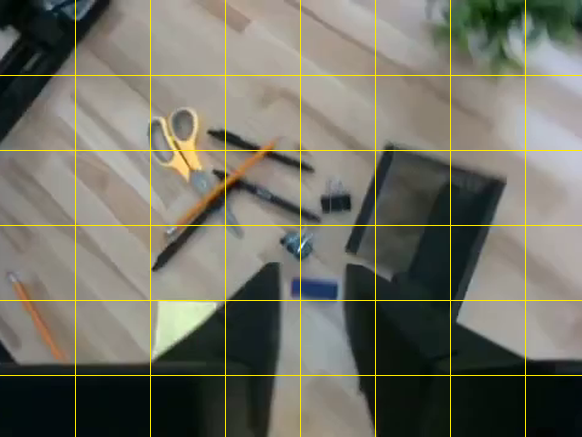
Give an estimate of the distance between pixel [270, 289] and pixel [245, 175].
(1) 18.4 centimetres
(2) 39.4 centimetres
(2)
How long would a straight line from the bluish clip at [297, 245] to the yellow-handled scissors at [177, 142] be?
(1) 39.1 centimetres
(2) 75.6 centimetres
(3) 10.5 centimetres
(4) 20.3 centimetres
(4)
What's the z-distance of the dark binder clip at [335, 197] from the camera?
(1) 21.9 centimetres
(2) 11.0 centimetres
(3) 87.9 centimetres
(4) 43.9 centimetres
(4)
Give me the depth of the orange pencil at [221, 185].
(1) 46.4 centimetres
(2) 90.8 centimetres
(1)
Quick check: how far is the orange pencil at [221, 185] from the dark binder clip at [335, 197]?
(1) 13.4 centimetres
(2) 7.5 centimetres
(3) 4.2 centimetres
(1)
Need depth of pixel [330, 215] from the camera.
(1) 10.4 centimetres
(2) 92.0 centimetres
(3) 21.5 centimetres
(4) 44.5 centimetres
(4)
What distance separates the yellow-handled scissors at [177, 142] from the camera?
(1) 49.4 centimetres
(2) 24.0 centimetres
(1)
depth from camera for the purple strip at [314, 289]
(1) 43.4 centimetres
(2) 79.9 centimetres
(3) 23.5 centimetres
(1)
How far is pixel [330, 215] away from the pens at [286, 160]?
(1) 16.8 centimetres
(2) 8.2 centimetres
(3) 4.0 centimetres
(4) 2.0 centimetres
(2)
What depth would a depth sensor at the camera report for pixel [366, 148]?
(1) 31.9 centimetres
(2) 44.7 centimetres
(2)
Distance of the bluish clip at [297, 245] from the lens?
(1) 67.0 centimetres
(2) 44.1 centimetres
(2)
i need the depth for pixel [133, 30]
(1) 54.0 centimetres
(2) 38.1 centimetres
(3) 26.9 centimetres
(1)
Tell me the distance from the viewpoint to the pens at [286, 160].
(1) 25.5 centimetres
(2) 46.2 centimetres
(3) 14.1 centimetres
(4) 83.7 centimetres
(2)
